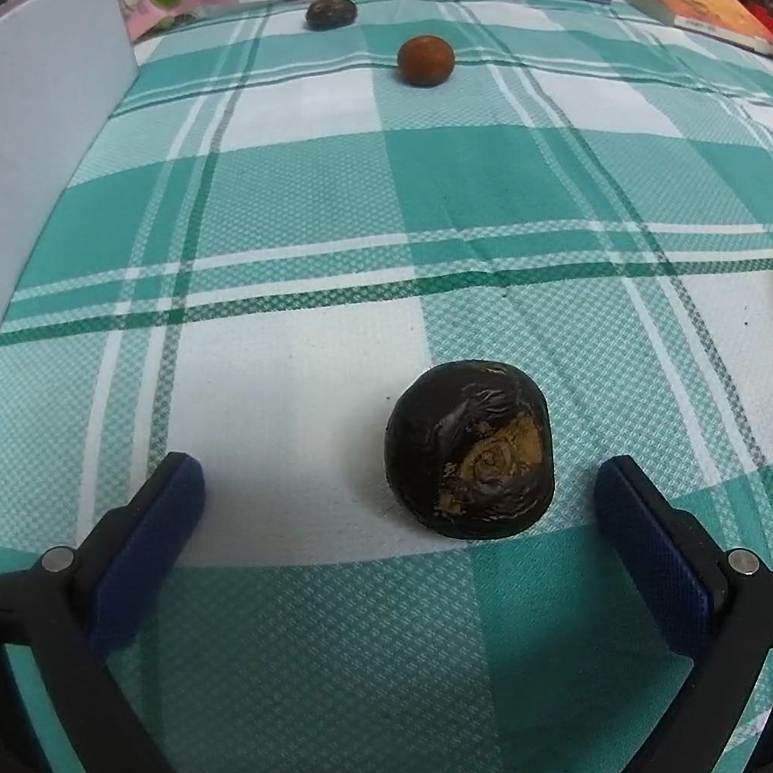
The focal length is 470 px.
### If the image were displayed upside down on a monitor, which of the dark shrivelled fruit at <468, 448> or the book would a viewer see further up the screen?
the dark shrivelled fruit

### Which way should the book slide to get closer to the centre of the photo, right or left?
left

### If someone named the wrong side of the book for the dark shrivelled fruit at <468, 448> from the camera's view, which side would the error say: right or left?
right

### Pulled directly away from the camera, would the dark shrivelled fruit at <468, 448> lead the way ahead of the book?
no

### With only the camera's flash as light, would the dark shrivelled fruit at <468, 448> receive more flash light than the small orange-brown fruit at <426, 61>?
yes

